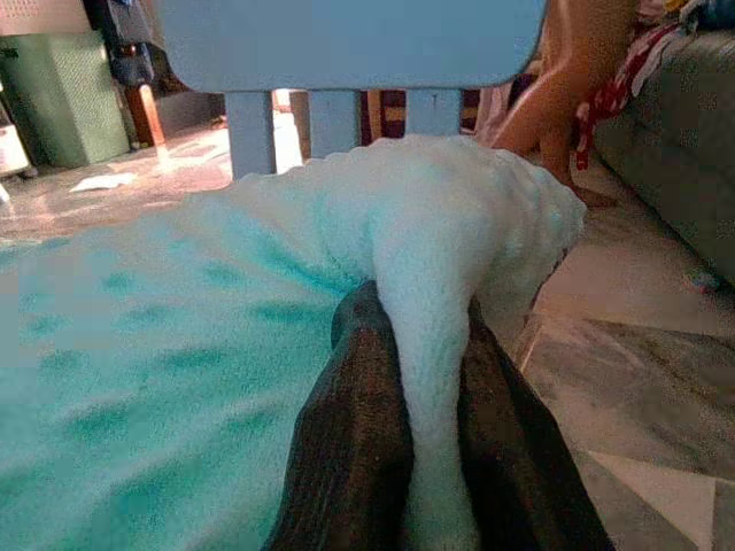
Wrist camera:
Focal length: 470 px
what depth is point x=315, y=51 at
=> 38.6 cm
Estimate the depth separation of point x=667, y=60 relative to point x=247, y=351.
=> 89.1 cm
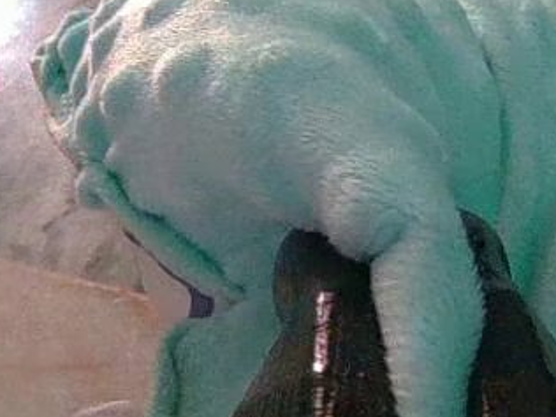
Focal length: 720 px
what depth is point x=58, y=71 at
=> 16.9 cm
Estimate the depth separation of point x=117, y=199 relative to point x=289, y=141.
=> 4.3 cm
